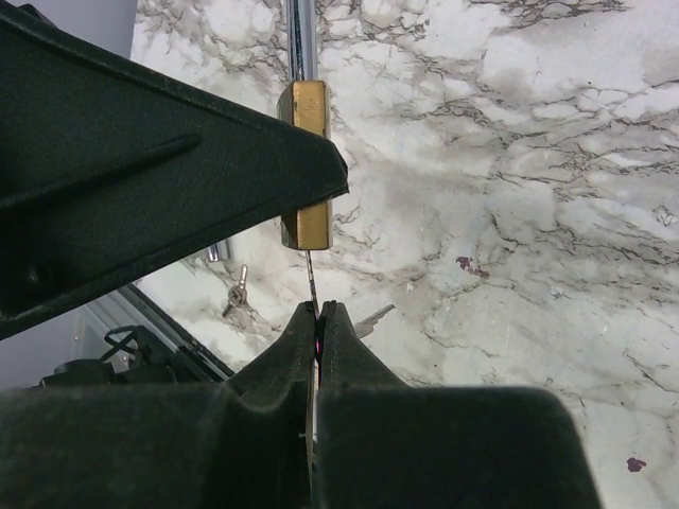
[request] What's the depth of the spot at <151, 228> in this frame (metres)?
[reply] ~0.095 m
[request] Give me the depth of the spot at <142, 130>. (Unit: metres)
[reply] ~0.093 m
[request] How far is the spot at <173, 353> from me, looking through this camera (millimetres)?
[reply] ~509 mm
